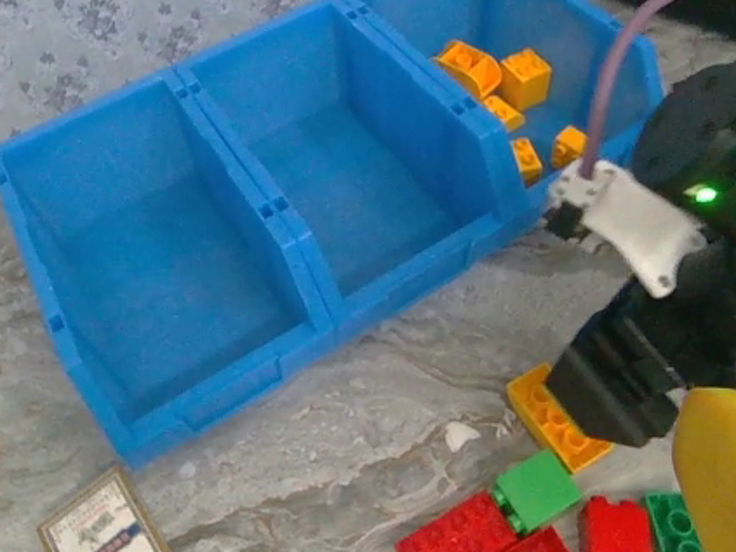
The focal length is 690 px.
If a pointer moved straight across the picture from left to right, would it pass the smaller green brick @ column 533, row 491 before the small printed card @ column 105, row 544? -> No
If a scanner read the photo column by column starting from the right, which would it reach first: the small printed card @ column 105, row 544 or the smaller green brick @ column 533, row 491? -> The smaller green brick
